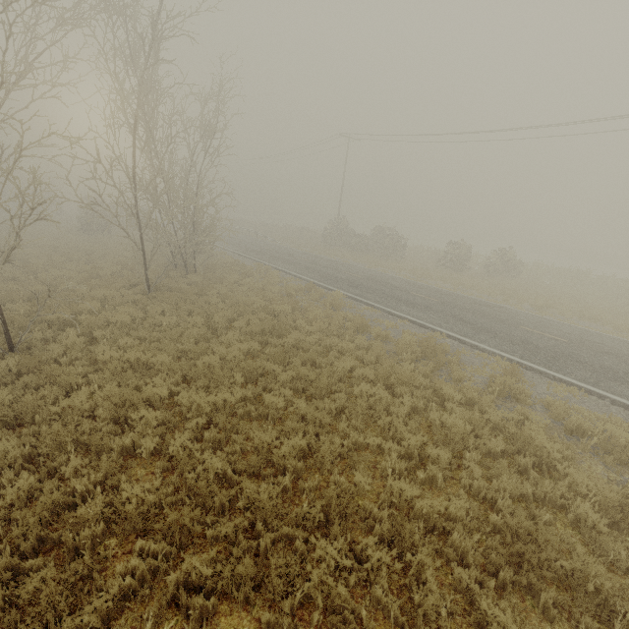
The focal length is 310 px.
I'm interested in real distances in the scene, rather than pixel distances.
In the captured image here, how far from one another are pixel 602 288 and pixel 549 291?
23.2 feet

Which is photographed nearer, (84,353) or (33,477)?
(33,477)

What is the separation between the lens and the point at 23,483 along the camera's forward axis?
183 inches

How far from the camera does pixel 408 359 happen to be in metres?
10.2

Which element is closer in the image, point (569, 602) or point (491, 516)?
point (569, 602)

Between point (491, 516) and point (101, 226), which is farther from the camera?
point (101, 226)

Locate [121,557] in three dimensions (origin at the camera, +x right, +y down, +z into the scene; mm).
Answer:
(-2622, 3302, 4270)

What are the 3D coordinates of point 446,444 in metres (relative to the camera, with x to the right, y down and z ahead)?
(2.82, 2.77, 6.70)

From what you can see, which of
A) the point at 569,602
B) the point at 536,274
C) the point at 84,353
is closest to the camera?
the point at 569,602

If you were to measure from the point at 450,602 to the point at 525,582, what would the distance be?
0.98 m

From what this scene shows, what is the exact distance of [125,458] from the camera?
5.85m

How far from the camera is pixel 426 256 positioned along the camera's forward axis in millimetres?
32531

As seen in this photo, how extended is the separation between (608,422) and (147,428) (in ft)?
34.5

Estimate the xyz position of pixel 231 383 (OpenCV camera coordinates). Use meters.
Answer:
(-2.15, 1.79, 8.13)

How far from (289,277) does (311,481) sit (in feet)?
50.9

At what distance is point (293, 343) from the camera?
10633mm

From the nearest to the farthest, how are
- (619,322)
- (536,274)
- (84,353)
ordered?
1. (84,353)
2. (619,322)
3. (536,274)

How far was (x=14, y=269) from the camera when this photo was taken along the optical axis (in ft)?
51.5

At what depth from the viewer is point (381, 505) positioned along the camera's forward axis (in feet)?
16.8

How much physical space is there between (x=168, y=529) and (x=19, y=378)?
5817mm

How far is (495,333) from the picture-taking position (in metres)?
12.9
